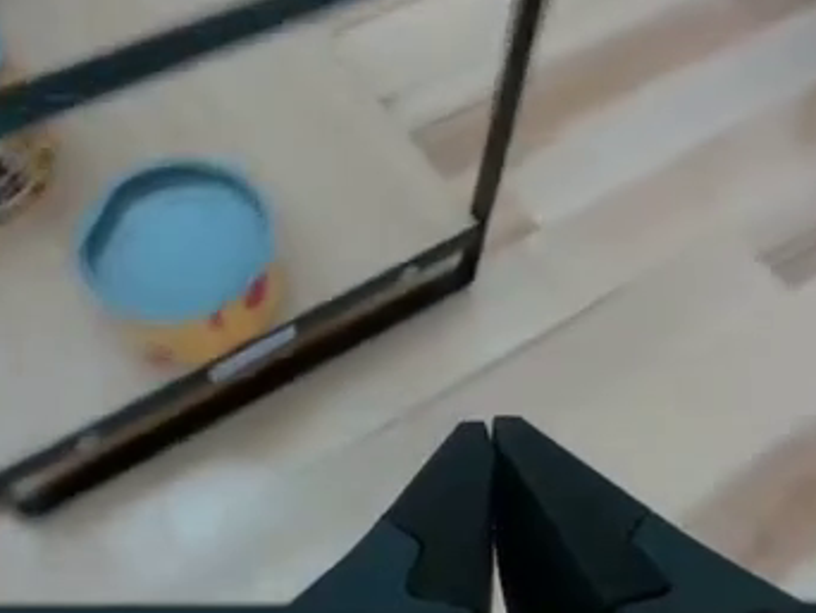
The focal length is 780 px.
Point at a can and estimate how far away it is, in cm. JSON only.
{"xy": [177, 237], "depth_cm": 26.5}
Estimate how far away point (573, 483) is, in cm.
8.3
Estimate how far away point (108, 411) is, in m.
0.27
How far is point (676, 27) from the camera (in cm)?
43.3
